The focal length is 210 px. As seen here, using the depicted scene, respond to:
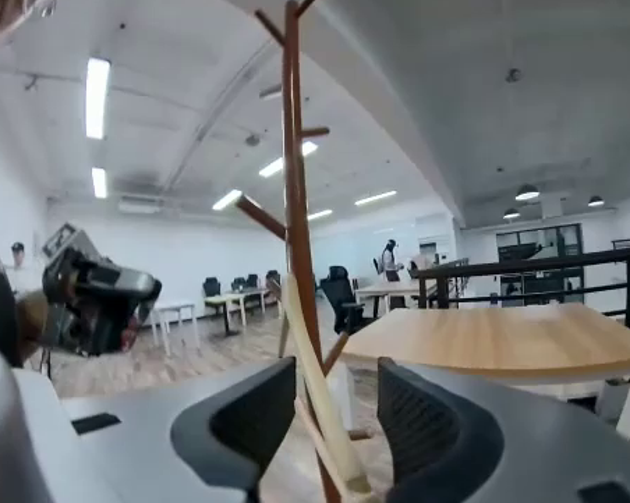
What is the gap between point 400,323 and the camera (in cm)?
102.8

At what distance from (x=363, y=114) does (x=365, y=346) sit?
3.433 metres

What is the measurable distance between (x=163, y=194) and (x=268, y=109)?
337.1 cm

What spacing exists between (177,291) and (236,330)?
2.044 metres

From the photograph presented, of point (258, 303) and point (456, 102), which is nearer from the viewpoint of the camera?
point (456, 102)

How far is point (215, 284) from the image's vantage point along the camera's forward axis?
5348 mm

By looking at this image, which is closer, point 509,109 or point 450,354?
point 450,354

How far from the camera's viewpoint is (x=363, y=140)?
3.668 metres

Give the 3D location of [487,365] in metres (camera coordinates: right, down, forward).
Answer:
(0.497, 0.339, 0.452)

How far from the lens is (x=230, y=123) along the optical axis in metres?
3.005

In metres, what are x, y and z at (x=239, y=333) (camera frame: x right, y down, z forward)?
(-1.485, 1.574, 3.845)

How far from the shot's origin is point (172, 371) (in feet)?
7.235

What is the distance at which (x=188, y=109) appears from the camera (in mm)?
2421

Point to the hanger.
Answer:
(318, 383)

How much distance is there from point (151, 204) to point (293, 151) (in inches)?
222.44

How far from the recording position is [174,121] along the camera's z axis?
8.534 ft

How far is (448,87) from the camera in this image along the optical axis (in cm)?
194.5

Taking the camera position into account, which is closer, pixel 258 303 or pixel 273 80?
pixel 273 80
